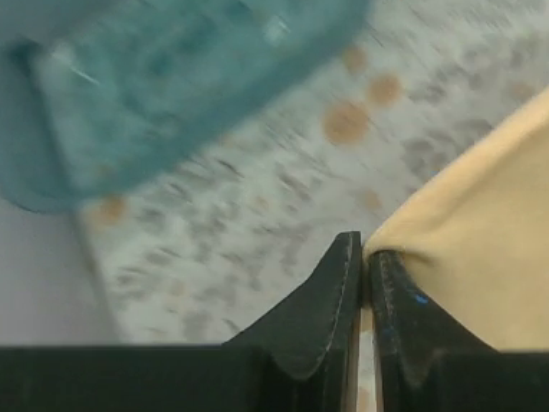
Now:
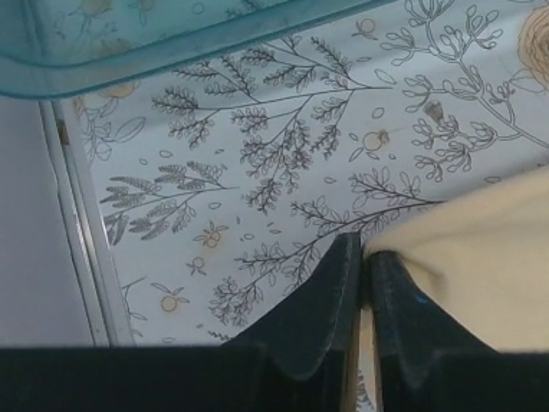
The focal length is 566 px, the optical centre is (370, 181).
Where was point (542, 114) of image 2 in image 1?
[343, 163]
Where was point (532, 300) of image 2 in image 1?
hidden
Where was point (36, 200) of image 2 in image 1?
[75, 298]
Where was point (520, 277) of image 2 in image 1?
hidden
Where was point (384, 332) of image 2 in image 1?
on the gripper
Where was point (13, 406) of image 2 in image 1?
on the gripper
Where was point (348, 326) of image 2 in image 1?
on the gripper
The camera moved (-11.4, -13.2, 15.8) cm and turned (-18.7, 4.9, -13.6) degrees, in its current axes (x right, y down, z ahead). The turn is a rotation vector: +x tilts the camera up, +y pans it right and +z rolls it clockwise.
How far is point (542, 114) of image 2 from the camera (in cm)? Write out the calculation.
In image 1: (343, 163)
Lens distortion: small
With the camera's turn undone = (343, 163) rotated by (18.7, -4.9, 13.6) degrees = (319, -43)
Disparity in x = 319 − 542 = -223 px
Pixels from centre = 319 − 370 = -51 px
Depth = (focal length × move right − pixels from centre × move ahead) / disparity = (566 × (-11.4) − (-51) × 15.8) / (-223) = (-6452.4 − (-805.8)) / (-223) = -5646.6 / (-223) = 25.3 cm
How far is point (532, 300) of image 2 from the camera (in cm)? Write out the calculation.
In image 1: hidden, so can't triangulate
Depth ≈ 25.1 cm
